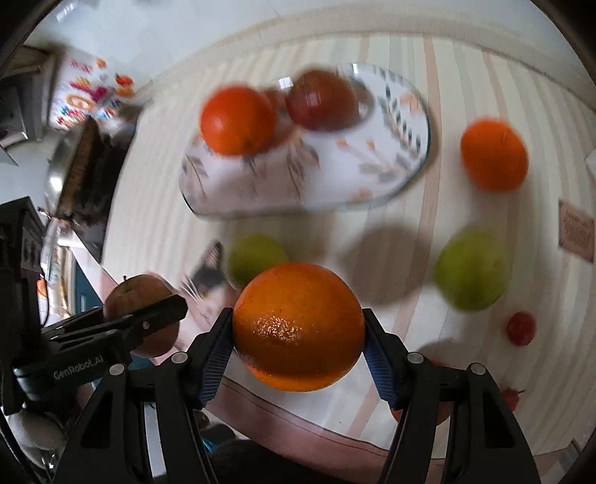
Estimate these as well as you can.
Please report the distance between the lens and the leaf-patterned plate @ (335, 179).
around 19.2 centimeters

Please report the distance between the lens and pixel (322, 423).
around 18.0 centimeters

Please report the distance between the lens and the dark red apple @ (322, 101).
around 14.9 centimeters

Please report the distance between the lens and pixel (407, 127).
around 15.7 centimeters

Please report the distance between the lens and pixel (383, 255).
around 17.7 centimeters

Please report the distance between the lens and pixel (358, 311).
around 9.6 centimeters

